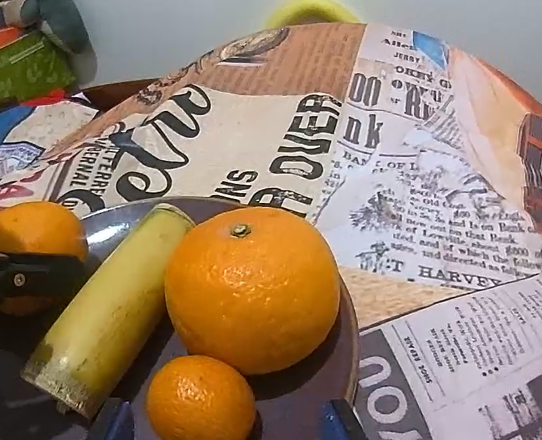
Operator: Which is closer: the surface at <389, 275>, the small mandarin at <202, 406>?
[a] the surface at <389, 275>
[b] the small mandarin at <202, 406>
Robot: b
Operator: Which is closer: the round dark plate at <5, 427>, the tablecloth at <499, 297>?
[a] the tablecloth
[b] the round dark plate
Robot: b
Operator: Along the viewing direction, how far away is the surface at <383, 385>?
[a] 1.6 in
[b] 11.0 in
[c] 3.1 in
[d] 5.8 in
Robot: d
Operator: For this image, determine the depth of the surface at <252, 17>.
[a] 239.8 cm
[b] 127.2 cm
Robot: b
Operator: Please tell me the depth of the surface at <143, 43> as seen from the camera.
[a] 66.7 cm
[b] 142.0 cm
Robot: b
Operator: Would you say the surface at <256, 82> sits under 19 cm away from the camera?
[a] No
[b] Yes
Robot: a
